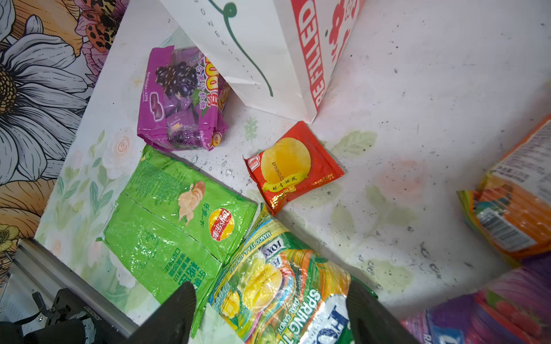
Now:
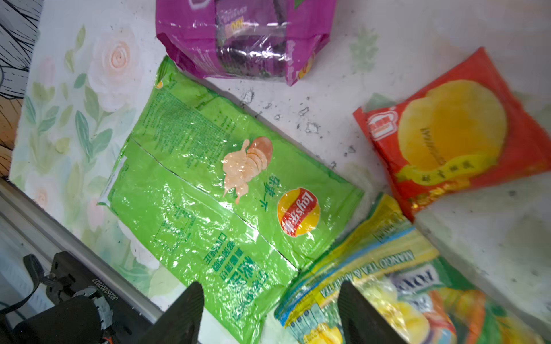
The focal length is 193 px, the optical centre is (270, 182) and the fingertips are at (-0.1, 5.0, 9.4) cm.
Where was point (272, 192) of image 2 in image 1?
[205, 213]
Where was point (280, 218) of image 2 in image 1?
[210, 229]
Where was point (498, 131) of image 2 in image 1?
[307, 160]
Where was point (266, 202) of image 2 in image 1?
[203, 221]
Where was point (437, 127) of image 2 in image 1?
[278, 161]
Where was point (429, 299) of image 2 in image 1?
[280, 258]
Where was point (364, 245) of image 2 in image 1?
[250, 234]
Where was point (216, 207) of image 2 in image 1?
[174, 230]
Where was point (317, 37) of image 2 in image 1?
[211, 128]
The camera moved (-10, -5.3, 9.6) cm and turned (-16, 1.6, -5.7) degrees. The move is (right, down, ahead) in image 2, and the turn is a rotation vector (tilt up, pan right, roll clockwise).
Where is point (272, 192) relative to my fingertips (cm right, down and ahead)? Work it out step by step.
Match in image 1: (205, 213)
Lens distortion: small
With the camera's turn undone = (205, 213) rotated by (16, -1.6, 5.7) degrees = (199, 152)
Parallax in x = 199 - 272 = -73 px
Pixels from centre = 199 - 270 = -71 px
Depth = (focal length · move right - pixels from centre · move ahead) / parallax = (193 · (-10) - (-71) · 9.6) / (-73) = (-1930 - (-681.6)) / (-73) = -1248.4 / (-73) = 17.1 cm
Right of the camera = (x - centre x) · depth / focal length = (272 - 270) · 17.1 / 193 = 0.2 cm
Down from the camera = (y - centre y) · depth / focal length = (192 - 182) · 17.1 / 193 = 0.9 cm
From the fingertips = (right, down, depth) - fingertips = (0.2, 0.9, 17.1) - (-0.1, 5.0, 9.4) = (0.3, -4.1, 7.7) cm
Between the fingers? no
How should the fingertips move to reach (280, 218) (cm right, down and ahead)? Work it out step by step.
Match in image 1: (210, 229)
Lens distortion: small
With the camera's turn undone = (210, 229) rotated by (16, -1.6, 5.7) degrees = (204, 168)
Parallax in x = 204 - 280 = -76 px
Pixels from centre = 204 - 270 = -66 px
Depth = (focal length · move right - pixels from centre · move ahead) / parallax = (193 · (-10) - (-66) · 9.6) / (-76) = (-1930 - (-633.6)) / (-76) = -1296.4 / (-76) = 17.1 cm
Right of the camera ≈ 0.9 cm
Down from the camera ≈ 3.0 cm
From the fingertips = (right, down, depth) - fingertips = (0.9, 3.0, 17.1) - (-0.1, 5.0, 9.4) = (1.0, -2.0, 7.7) cm
Between the fingers? no
